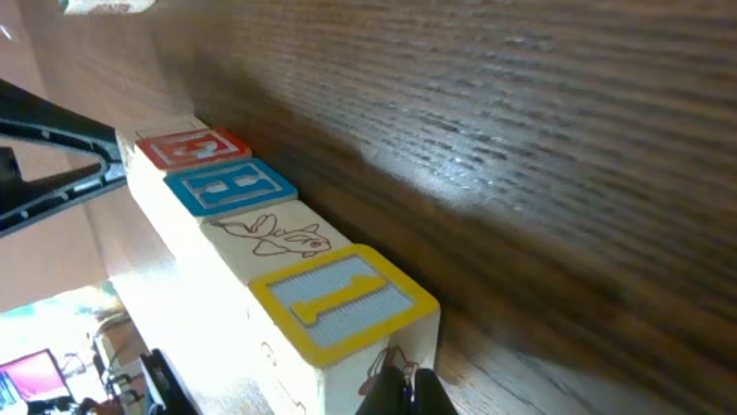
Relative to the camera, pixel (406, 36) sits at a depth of 9 cm.
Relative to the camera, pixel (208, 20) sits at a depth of 16 cm.
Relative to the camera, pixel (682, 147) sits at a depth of 6 cm.
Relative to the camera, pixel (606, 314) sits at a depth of 7 cm.
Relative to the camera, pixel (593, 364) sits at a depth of 7 cm.
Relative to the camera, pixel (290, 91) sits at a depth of 13 cm.
